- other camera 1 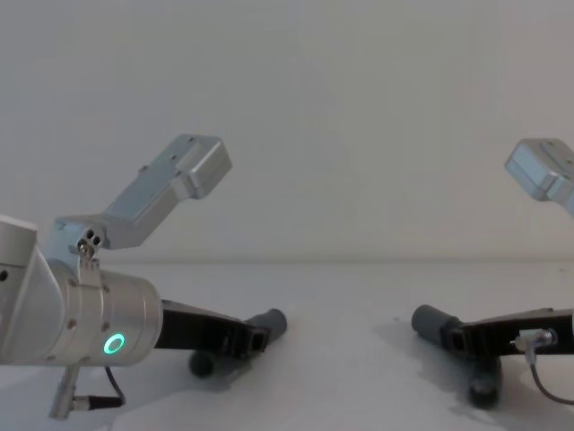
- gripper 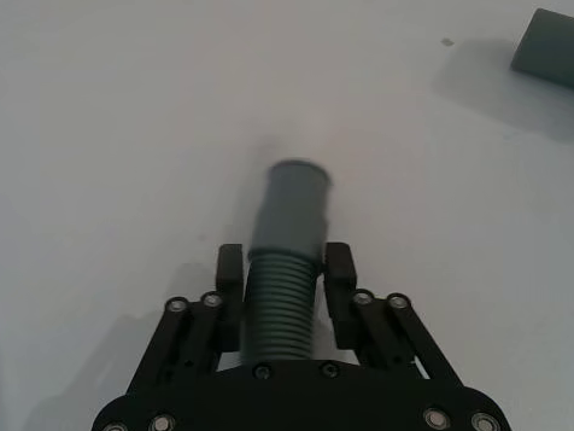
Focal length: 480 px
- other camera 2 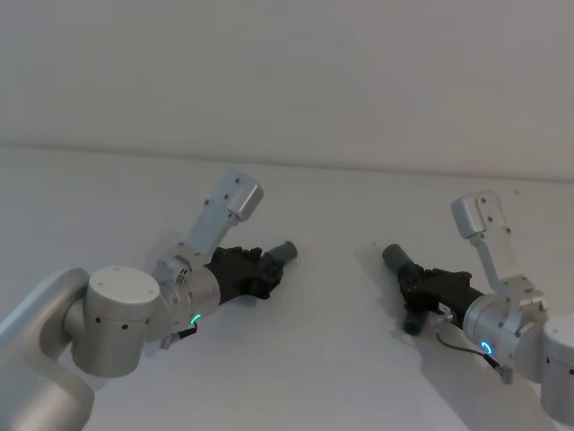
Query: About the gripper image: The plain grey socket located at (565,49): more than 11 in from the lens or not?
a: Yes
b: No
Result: b
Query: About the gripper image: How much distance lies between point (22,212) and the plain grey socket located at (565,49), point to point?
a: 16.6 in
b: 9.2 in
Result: b
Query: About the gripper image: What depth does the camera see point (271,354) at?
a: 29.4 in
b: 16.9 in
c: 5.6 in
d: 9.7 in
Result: c
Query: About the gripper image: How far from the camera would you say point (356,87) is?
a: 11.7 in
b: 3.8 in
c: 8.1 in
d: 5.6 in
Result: c
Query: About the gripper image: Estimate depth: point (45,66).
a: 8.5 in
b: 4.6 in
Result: a
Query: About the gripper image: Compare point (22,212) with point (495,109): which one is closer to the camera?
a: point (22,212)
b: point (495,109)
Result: a
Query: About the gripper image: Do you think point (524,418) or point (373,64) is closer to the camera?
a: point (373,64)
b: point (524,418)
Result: b
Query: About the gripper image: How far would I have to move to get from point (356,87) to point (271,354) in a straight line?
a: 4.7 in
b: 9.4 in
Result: a
